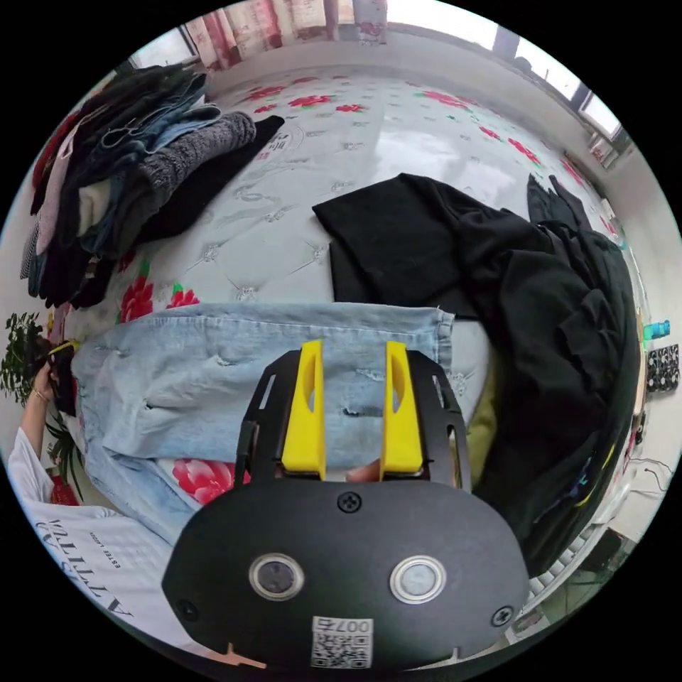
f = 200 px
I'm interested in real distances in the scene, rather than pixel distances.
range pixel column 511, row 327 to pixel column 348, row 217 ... 24.7 cm
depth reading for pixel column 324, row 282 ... 24.3 cm
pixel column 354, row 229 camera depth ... 23.4 cm
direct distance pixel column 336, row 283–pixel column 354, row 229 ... 8.0 cm
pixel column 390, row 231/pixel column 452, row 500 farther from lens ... pixel column 390, row 231
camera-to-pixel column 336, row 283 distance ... 23.5 cm
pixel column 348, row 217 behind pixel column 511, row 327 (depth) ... 5.6 cm
